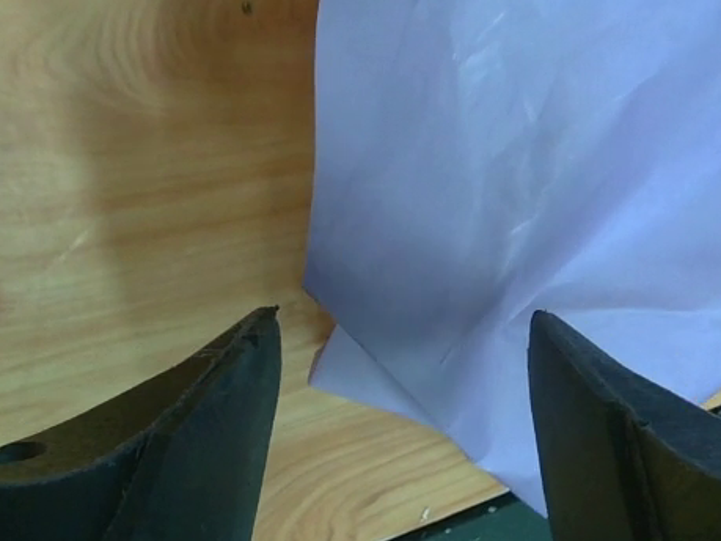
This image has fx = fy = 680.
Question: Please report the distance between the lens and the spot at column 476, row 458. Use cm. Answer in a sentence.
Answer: I'd estimate 18.0 centimeters.

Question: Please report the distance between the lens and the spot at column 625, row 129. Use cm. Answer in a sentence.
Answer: I'd estimate 15.1 centimeters.

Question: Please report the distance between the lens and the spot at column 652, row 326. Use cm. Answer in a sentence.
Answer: I'd estimate 17.1 centimeters.

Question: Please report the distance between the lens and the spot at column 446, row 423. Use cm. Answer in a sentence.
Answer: I'd estimate 16.5 centimeters.

